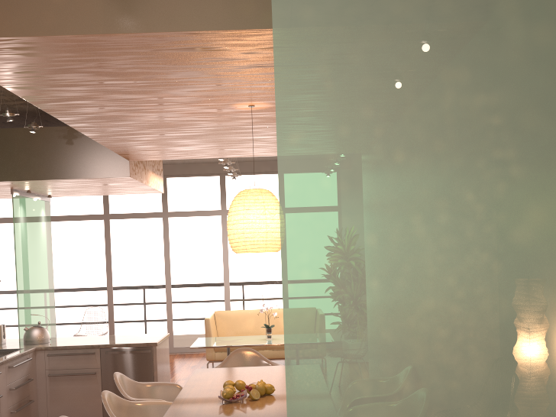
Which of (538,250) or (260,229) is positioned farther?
(260,229)

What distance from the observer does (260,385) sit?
14.3ft

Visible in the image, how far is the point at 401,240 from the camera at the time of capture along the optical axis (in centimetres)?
207

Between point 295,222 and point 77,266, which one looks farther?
point 77,266

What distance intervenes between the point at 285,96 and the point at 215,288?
388 inches

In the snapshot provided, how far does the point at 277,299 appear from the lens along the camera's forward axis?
38.4ft

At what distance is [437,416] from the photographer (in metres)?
2.03

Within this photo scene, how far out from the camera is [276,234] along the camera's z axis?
182 inches

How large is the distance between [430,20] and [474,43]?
15 centimetres

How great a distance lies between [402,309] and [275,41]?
0.91 meters

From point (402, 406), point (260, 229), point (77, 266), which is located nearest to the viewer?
point (402, 406)

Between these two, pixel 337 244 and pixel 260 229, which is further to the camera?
pixel 260 229

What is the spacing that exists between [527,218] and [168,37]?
6.31 feet

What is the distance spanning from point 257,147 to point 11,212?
22.1ft

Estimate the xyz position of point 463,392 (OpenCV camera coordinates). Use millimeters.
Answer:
(573, 567, 2037)

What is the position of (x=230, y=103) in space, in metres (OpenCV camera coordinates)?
(-0.33, -0.72, 4.72)

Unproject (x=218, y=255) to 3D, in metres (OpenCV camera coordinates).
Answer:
(-1.03, 0.82, 11.76)

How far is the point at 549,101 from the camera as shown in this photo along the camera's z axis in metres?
2.09

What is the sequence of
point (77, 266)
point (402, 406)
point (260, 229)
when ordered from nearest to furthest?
point (402, 406)
point (260, 229)
point (77, 266)

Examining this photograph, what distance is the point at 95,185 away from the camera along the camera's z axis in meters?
8.14

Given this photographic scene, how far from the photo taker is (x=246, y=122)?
5436mm

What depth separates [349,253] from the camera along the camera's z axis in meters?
2.06

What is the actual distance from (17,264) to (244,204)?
4715 mm
